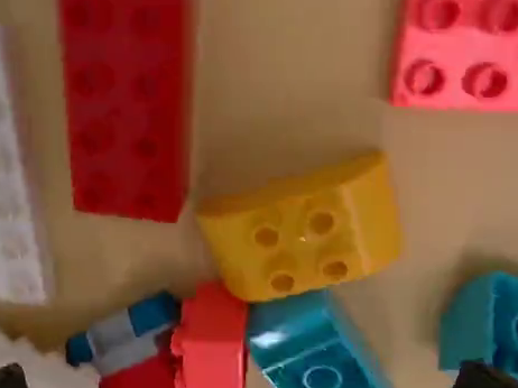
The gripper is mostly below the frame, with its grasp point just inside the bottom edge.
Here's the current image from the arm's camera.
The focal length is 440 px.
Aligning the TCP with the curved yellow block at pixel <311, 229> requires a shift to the right.
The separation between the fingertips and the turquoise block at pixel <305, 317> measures two inches.
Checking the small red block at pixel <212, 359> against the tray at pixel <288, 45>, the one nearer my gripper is the small red block.
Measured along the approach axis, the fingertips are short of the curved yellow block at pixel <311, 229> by two inches.
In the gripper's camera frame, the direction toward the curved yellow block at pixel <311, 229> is up.
